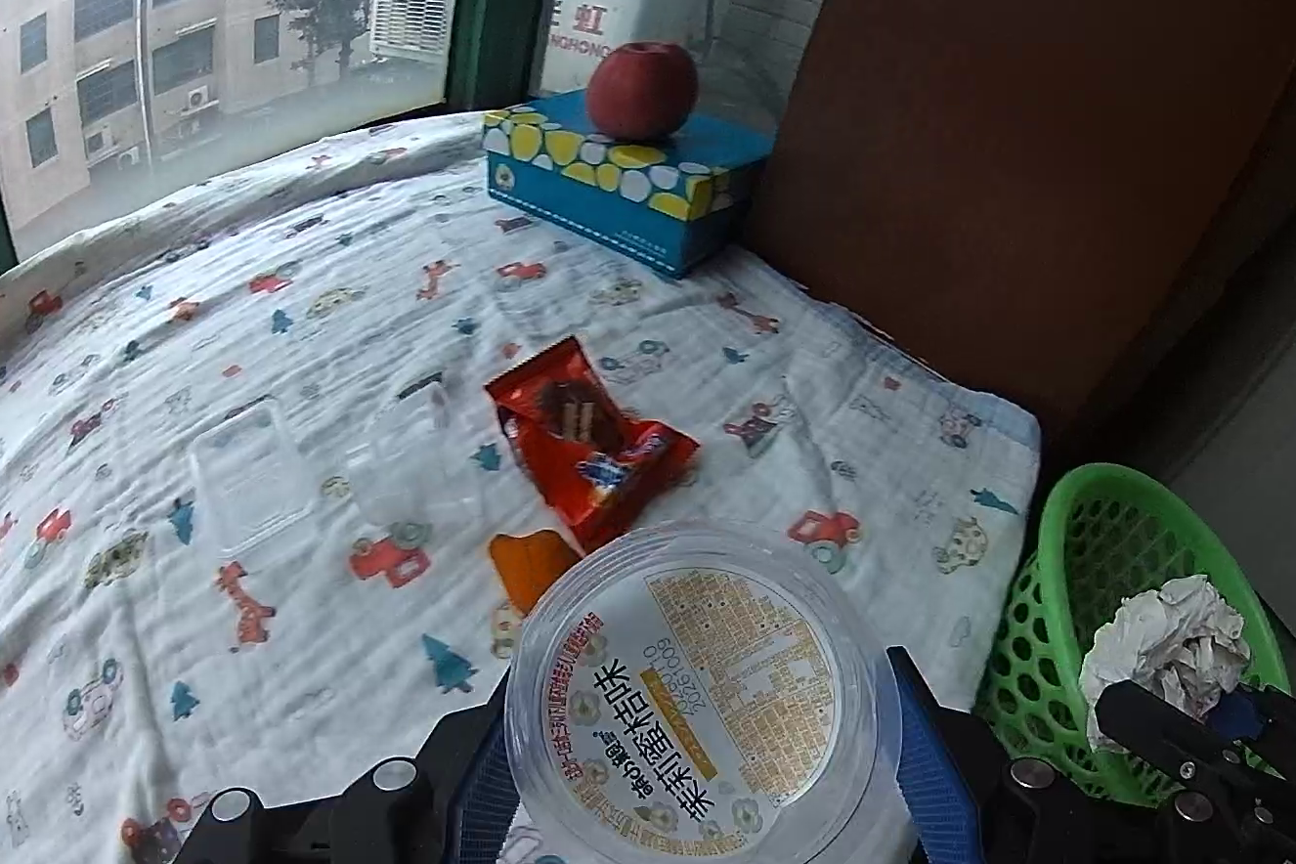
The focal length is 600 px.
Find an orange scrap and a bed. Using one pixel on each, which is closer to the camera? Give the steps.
Orange scrap: pixel (530, 559), depth ≈ 24.8 cm
Bed: pixel (320, 388), depth ≈ 30.0 cm
Depths: 24.8 < 30.0
Closer to the camera: orange scrap
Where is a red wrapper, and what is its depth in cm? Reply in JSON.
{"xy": [593, 447], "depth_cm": 29.5}
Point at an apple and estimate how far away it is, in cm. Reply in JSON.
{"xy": [642, 90], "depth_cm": 36.3}
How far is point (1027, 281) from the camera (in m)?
0.357
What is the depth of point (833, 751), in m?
0.106
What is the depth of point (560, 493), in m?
0.280
